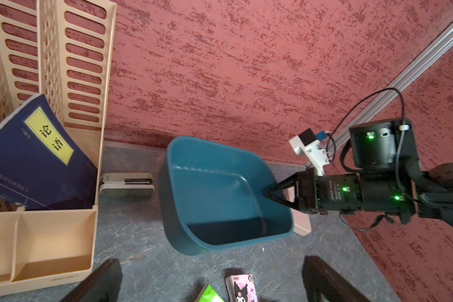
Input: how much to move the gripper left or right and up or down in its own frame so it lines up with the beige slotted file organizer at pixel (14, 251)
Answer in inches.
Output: 9.3 in left; 4.2 in down
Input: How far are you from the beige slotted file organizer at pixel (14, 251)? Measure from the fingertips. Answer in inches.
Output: 10.8 in
